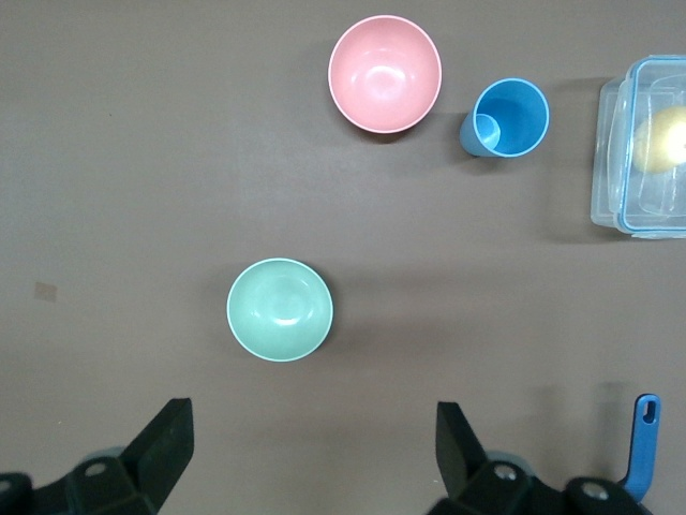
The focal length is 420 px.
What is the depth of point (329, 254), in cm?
56.8
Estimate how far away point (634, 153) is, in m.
0.509
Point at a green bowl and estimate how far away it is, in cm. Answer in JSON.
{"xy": [280, 305], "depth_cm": 56.8}
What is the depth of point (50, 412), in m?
0.593
